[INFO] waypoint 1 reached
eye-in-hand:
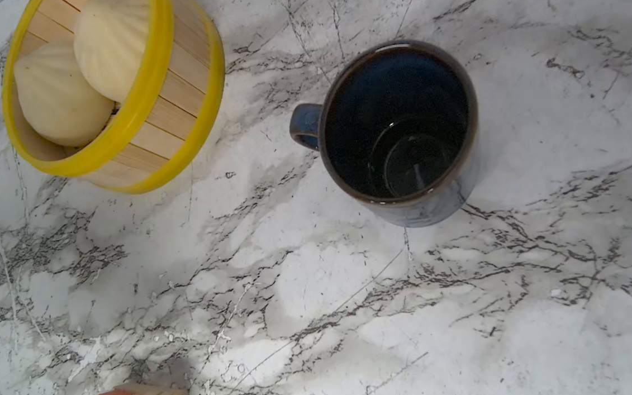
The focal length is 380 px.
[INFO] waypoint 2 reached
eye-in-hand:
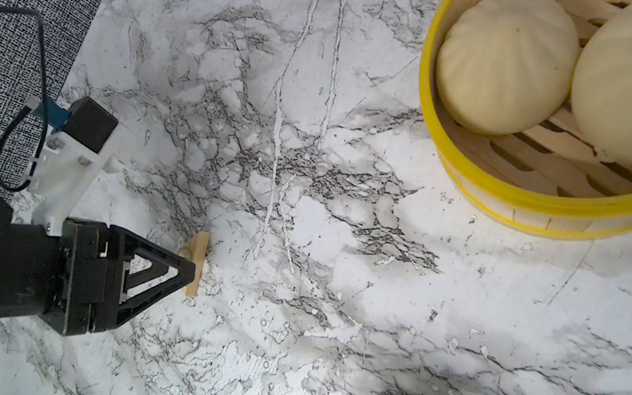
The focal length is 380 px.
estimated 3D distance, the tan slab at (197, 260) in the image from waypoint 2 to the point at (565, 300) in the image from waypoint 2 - 0.287 m.
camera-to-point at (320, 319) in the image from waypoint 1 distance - 0.229 m.
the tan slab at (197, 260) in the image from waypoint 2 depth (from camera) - 0.345 m.
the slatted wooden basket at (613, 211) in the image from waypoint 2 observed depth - 0.168 m.
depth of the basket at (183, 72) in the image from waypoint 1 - 0.262 m.
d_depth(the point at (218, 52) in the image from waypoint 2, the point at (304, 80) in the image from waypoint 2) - 0.059 m.
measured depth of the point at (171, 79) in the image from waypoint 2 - 0.428 m.
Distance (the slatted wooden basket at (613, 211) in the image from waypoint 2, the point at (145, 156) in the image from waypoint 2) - 0.411 m.
